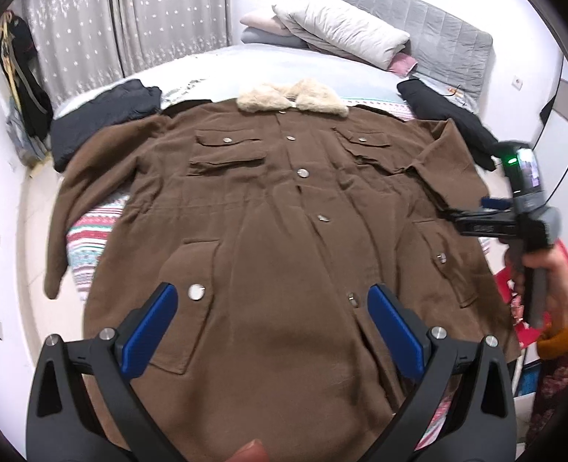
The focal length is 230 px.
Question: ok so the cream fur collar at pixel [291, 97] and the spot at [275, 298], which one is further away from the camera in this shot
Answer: Probably the cream fur collar at pixel [291, 97].

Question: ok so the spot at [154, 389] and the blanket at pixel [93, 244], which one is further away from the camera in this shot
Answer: Probably the blanket at pixel [93, 244].

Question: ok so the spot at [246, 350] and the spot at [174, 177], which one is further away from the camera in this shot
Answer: Probably the spot at [174, 177].

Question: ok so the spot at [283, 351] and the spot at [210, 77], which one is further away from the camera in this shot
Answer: Probably the spot at [210, 77].

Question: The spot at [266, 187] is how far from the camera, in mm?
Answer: 305 millimeters.

